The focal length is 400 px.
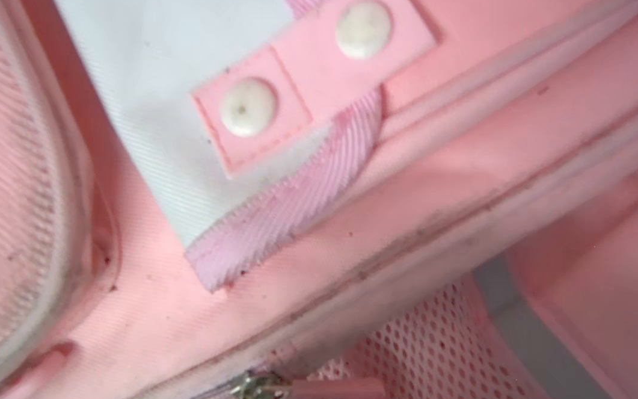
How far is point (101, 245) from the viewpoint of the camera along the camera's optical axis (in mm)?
105

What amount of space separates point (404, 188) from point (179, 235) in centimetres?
5.3

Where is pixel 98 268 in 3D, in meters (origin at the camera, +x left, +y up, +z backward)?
(0.054, -0.016, -0.104)

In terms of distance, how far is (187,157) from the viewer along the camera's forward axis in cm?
9.4

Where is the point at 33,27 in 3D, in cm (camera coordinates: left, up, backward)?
(7.2, 4.1, -10.9)

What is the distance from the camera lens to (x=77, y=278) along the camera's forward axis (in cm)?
10.1

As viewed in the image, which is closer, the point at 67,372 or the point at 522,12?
the point at 522,12

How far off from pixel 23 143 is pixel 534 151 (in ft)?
0.39

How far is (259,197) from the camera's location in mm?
91

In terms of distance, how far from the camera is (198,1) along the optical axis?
94 mm

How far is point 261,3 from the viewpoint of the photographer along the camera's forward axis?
0.09 m

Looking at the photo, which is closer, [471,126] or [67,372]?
[471,126]

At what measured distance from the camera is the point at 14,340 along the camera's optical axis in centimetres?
10.2

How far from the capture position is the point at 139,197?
105 mm

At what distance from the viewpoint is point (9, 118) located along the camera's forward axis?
4.10 inches

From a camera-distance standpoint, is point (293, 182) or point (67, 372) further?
point (67, 372)

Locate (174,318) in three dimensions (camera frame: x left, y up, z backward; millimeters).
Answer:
(35, -27, -102)

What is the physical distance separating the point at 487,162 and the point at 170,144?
0.236 ft

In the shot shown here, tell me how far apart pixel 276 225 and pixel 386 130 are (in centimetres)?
3.1

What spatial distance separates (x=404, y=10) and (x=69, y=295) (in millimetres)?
98

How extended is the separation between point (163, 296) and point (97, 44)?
0.192 feet
